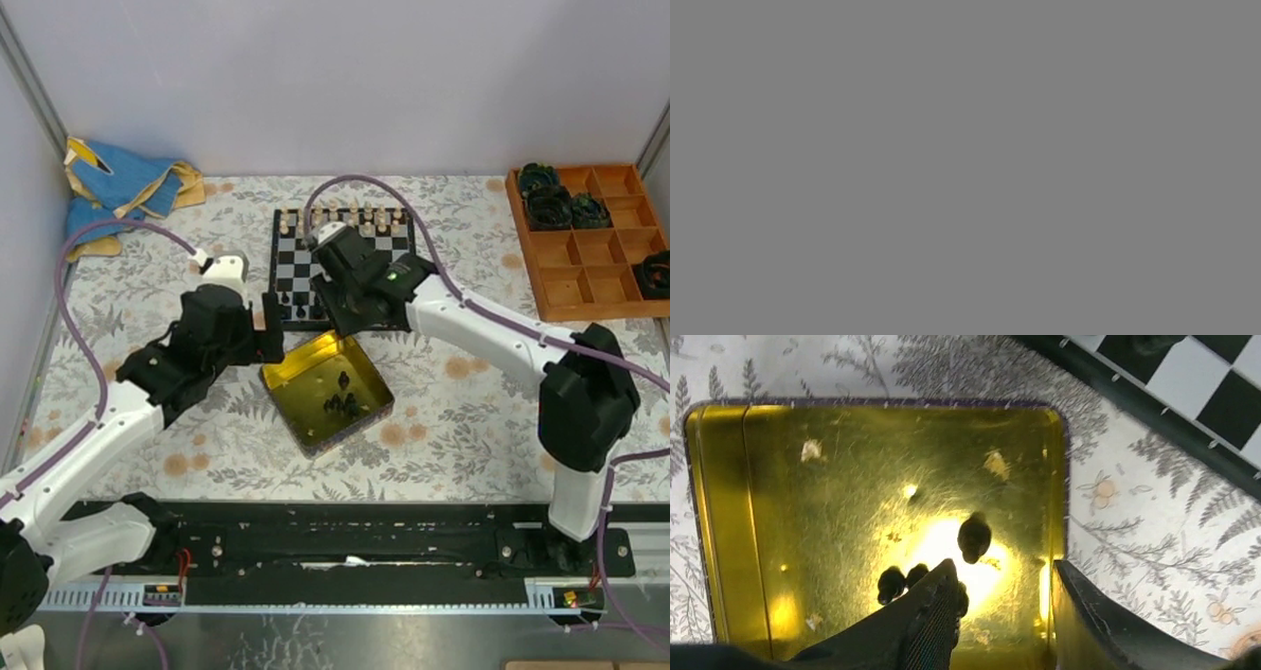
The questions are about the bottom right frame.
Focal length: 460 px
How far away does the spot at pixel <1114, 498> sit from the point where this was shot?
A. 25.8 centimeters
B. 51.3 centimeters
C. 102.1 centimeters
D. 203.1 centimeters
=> A
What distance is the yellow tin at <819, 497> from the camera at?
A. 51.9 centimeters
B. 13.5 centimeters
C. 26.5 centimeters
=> C
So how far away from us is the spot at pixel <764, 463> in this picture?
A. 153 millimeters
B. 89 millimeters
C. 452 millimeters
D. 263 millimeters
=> D
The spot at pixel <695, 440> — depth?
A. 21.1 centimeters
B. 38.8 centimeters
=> A
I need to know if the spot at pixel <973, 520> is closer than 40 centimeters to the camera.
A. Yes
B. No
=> A
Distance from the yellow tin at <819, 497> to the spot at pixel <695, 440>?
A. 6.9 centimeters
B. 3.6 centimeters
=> A
